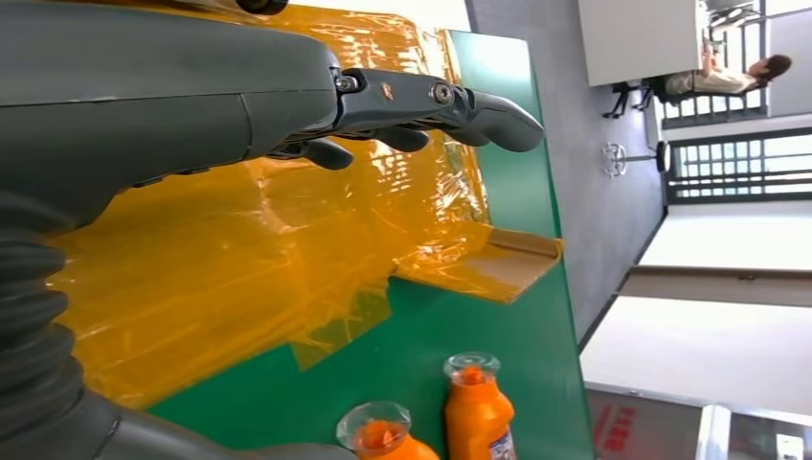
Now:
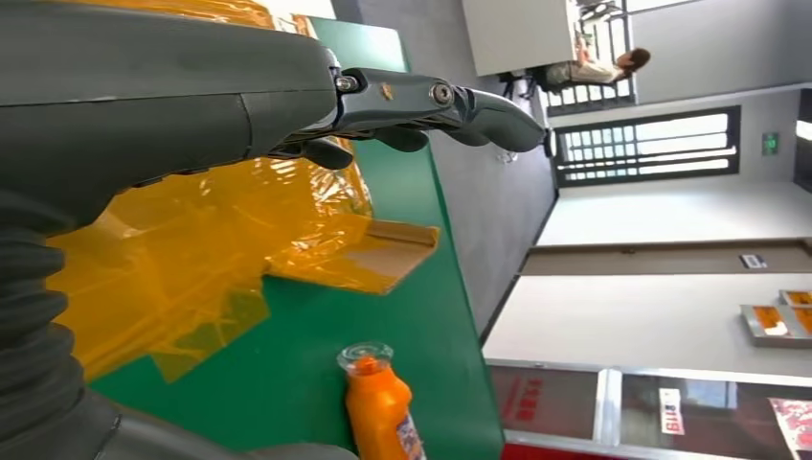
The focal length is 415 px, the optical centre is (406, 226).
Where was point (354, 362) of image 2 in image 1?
[459, 370]
